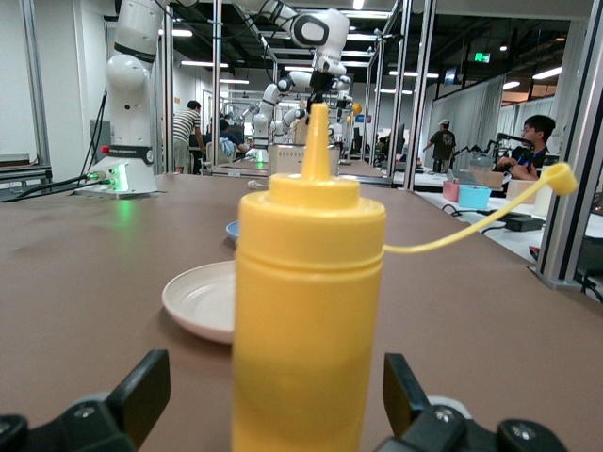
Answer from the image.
Estimate depth: the surface at x=219, y=266. Answer in a sentence.
Relative to the camera, the surface at x=219, y=266 sits at a depth of 18.8 inches.

Which is more close to camera, the surface at x=55, y=393 or the surface at x=472, y=212? Answer in a sentence.
Of the surface at x=55, y=393 and the surface at x=472, y=212, the shallower in depth is the surface at x=55, y=393.

What's the extra depth of the surface at x=493, y=289 beyond the surface at x=51, y=293? Answer in a sentence.
In this image, the surface at x=493, y=289 is behind the surface at x=51, y=293 by roughly 3.9 inches.

If you stretched a string from the surface at x=152, y=39 straight to the surface at x=219, y=266, how long would it be? Answer in a sentence.
Going straight from the surface at x=152, y=39 to the surface at x=219, y=266 covers 34.4 inches.

Let me know the depth of the surface at x=248, y=185. Answer in a sentence.
In this image, the depth of the surface at x=248, y=185 is roughly 58.3 inches.

depth from camera for the surface at x=152, y=39
Answer in a sentence.
The surface at x=152, y=39 lies at roughly 40.7 inches from the camera.

dist the surface at x=55, y=393 to the surface at x=51, y=293? Answer in a sentence.
The vector from the surface at x=55, y=393 to the surface at x=51, y=293 has a length of 7.9 inches.

